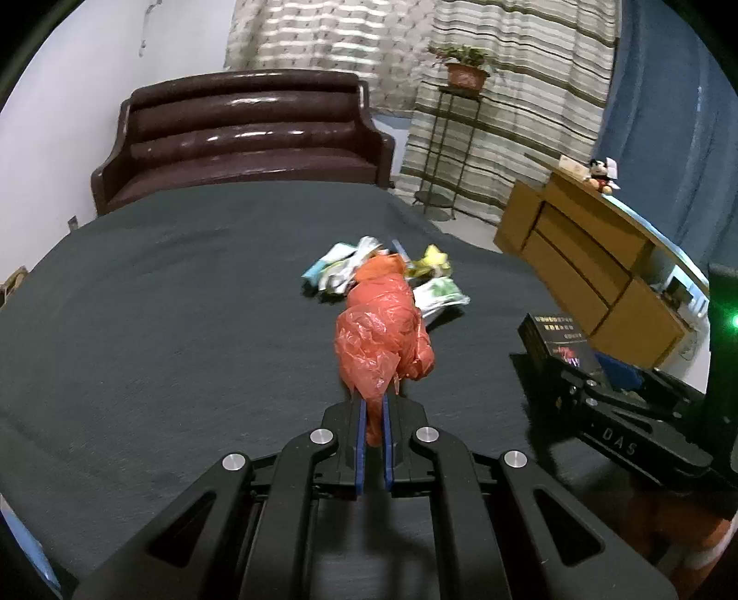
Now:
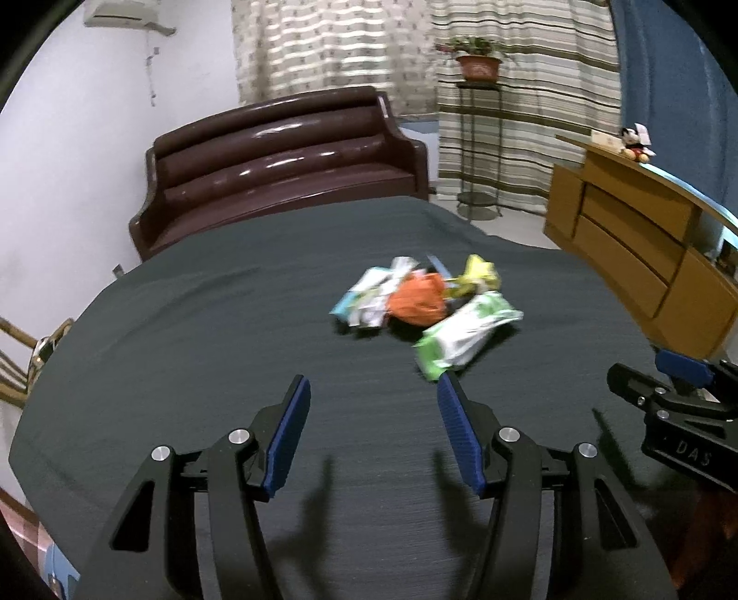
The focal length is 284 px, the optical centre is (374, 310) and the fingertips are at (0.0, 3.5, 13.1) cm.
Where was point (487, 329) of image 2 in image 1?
[439, 306]
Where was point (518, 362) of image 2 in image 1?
[463, 338]
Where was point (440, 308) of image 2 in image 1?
[400, 283]
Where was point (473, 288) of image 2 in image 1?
[430, 271]
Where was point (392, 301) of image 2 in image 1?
[358, 272]
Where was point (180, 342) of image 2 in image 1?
[151, 291]
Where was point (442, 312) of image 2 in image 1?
[402, 287]
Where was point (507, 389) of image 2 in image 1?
[452, 360]
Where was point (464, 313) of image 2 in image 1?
[421, 291]
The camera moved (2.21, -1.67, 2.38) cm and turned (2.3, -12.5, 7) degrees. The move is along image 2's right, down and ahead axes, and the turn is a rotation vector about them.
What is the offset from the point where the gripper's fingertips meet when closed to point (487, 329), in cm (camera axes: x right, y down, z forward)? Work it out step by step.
In image 1: (439, 306)
Lens distortion: small
Without the rotation = (439, 306) rotated by (-2.3, 12.5, -7) degrees = (508, 305)
Shift in y = 305 − 329 = -24 px
Pixels from centre = 305 − 310 = -5 px
Depth = (focal length × move down − pixels from centre × move ahead) ÷ shift = (284 × (-1.67) − (-5) × 2.38) ÷ (-24) = (-474.28 − (-11.9)) ÷ (-24) = -462.38 ÷ (-24) = 19.3 cm
Right of the camera ≈ 8.1 cm
Down from the camera ≈ 1.4 cm
From the fingertips = (right, down, depth) − fingertips = (8.1, 1.4, 19.3) − (0.0, 3.5, 13.1) = (8.1, -2.1, 6.2) cm
Between the fingers? no
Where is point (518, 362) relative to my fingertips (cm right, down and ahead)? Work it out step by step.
In image 1: (463, 338)
Lens distortion: too large to triangulate
Estimated depth ≈ 18.1 cm
Right of the camera ≈ 10.3 cm
Down from the camera ≈ 3.7 cm
From the fingertips = (right, down, depth) − fingertips = (10.3, 3.7, 18.1) − (0.0, 3.5, 13.1) = (10.3, 0.2, 5.0) cm
Between the fingers? no
